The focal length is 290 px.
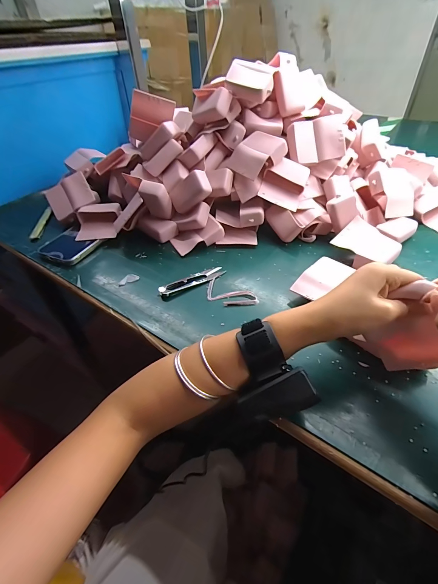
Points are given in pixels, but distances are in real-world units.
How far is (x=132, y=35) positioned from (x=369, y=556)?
1114 millimetres

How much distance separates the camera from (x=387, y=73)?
1357 millimetres

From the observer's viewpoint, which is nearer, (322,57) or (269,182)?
(269,182)

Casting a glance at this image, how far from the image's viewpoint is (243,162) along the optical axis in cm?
47.7

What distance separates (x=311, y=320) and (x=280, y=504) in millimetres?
524

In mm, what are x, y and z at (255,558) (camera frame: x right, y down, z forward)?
(69, 502, 550)

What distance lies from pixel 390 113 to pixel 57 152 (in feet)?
4.971

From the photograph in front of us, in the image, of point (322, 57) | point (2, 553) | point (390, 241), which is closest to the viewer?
point (2, 553)

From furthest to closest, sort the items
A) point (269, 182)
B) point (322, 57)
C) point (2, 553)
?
point (322, 57)
point (269, 182)
point (2, 553)

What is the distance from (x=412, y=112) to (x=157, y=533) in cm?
198.1

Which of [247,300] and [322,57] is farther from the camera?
[322,57]

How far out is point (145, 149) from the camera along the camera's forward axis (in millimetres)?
515

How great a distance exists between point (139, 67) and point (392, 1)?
1226mm

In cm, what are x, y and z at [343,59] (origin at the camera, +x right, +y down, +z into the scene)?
(59.8, -111.9, 140.5)

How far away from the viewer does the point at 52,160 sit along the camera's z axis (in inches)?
36.06

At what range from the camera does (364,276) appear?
26.9 centimetres

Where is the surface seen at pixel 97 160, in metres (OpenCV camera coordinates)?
(-0.248, -0.268, 0.596)

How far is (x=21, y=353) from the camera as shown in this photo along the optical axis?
1.034 m

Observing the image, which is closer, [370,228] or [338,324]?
[338,324]

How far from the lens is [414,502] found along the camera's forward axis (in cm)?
23.2

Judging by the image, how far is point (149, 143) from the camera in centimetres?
50.3

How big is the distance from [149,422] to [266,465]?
0.497 meters

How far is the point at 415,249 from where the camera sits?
1.536ft
